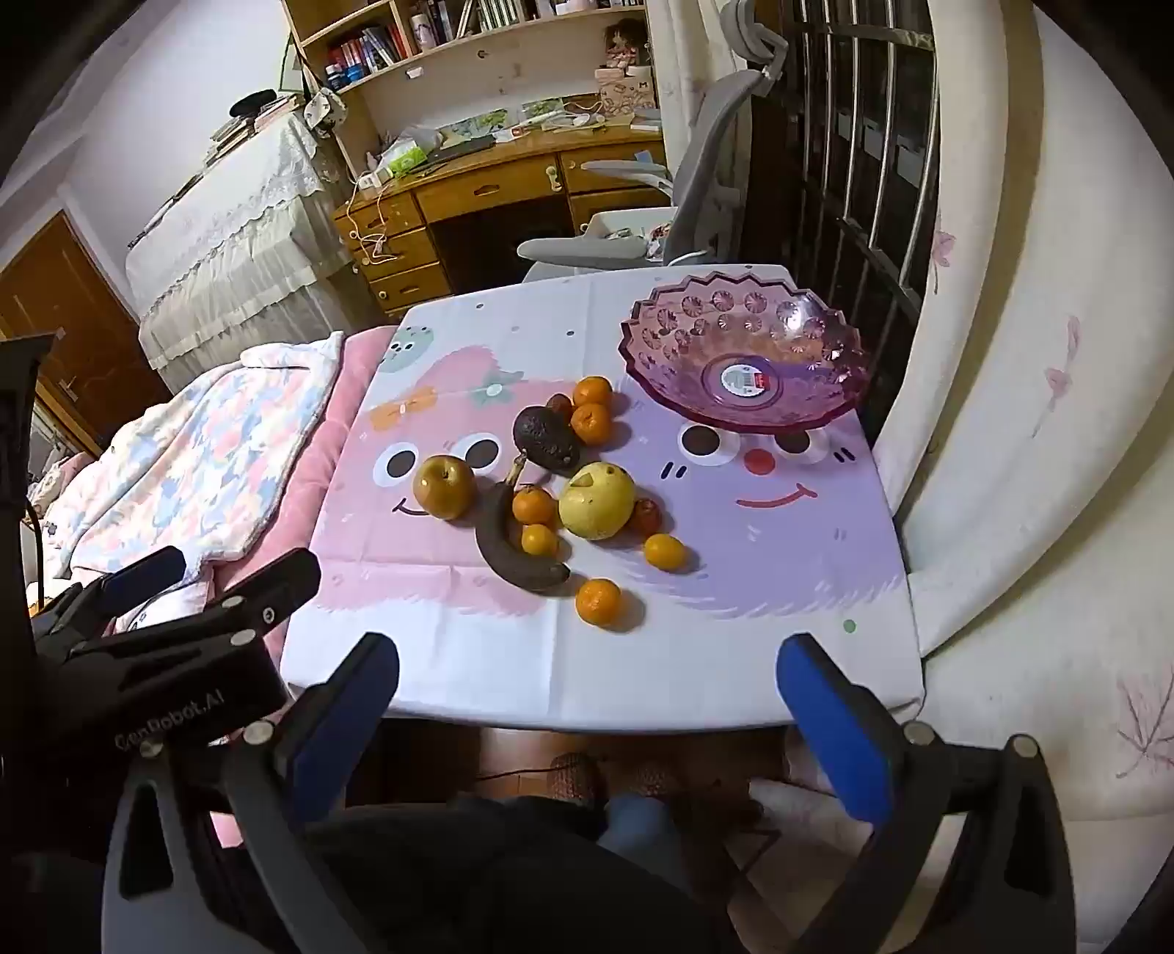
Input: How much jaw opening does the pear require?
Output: I'd estimate 6.3 centimetres.
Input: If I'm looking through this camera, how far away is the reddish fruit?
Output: 39.6 centimetres or so.
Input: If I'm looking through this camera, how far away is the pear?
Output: Approximately 37.5 centimetres.
